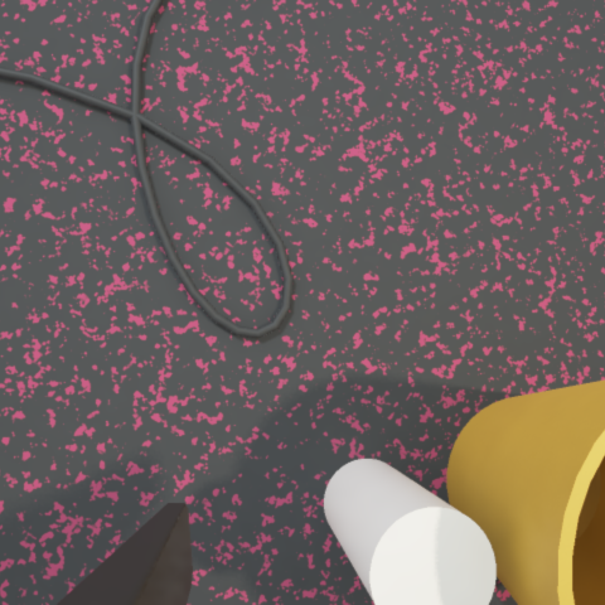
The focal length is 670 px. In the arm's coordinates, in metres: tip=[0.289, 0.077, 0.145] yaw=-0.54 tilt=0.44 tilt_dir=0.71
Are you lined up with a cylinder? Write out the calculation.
Cylinder: pixel (407, 538)
Going straight down, the gripper lands at: (309, 440)
Error right in the picture ≈ 0.014 m
Error up in the picture ≈ -0.014 m
Picture right, in the arm's axes = (cos(yaw), sin(yaw)) = (cos(-0.54), sin(-0.54)) = (0.858, -0.514)
Picture up, in the arm's axes = (-sin(yaw), cos(yaw)) = (0.514, 0.858)
Move = error right × picture right + error up × picture up = 0.014 × (0.858, -0.514) + (-0.014) × (0.514, 0.858) = (0.005, -0.019) m
Goal = tip + move = (0.289, 0.077) + (0.005, -0.019) = (0.294, 0.058) m
Distance to move = √(0.005² + (-0.019)²) = 0.01965 m
Lined up (within 0.02 m)? 0.01965 < 0.02, so yes
